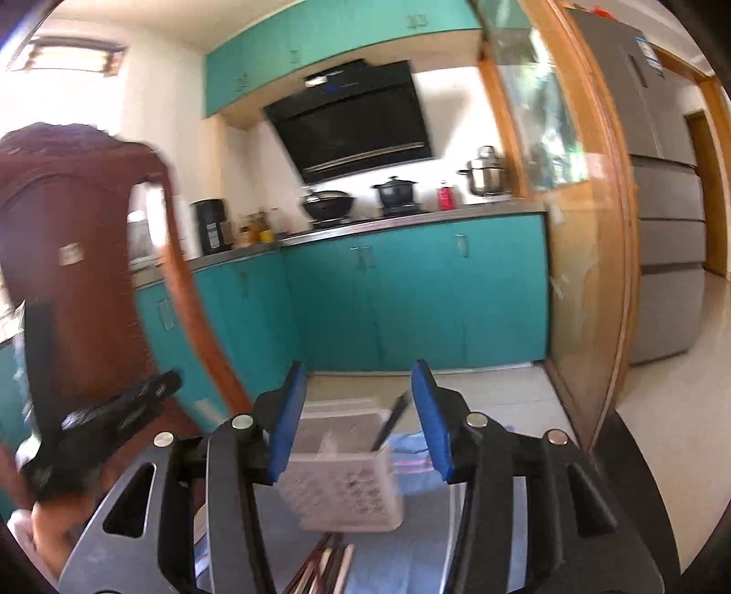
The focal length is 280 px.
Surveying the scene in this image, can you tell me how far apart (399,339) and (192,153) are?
1639 mm

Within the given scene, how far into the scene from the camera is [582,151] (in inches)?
22.34

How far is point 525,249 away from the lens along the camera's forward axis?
3.514 feet

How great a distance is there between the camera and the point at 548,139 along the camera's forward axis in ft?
2.649

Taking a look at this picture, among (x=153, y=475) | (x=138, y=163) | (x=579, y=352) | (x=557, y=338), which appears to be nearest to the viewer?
(x=153, y=475)

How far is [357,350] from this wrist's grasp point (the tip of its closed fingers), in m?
1.333

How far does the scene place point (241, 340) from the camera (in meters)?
1.077

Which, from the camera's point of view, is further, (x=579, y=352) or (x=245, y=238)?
(x=245, y=238)

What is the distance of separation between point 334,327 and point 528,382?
1010mm

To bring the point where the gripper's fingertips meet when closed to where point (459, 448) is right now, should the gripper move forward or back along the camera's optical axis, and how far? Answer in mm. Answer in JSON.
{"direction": "back", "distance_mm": 63}

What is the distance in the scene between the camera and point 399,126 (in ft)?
4.520

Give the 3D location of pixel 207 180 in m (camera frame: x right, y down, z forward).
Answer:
(-0.971, -0.737, 1.485)

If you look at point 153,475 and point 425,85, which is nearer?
point 153,475

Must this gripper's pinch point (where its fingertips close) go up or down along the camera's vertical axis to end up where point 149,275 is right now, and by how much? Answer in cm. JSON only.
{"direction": "up", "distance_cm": 10.1}

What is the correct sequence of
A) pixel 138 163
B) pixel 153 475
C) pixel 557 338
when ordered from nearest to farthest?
pixel 153 475 → pixel 138 163 → pixel 557 338

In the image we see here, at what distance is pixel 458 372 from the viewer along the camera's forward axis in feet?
4.376

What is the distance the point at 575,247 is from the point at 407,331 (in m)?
0.849

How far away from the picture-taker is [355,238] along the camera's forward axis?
1.283 meters

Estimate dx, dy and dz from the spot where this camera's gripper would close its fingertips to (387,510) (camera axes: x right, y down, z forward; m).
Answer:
(0.028, 0.201, 0.117)

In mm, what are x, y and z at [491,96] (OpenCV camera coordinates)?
(802, -1230, 1271)

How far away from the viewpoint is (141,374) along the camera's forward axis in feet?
0.866

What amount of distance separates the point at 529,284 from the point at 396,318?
0.647 m

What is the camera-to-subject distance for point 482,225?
1.101 metres

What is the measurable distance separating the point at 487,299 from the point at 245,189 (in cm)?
171.4

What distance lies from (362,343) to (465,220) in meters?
0.779

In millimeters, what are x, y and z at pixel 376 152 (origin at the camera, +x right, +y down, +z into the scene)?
(91, -865, 1535)
